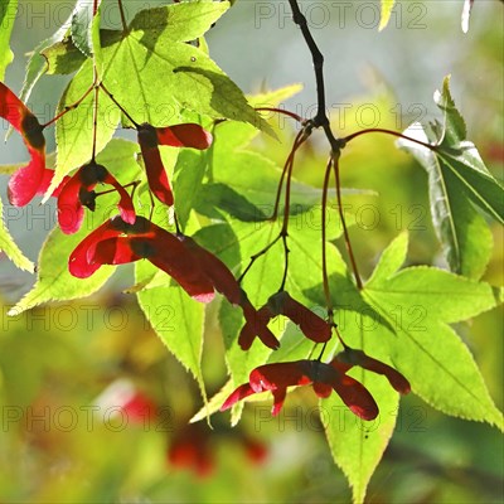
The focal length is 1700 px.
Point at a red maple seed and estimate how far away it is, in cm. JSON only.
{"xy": [305, 377], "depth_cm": 36.6}
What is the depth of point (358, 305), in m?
0.41
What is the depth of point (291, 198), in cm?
41.1
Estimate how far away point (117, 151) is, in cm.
39.7
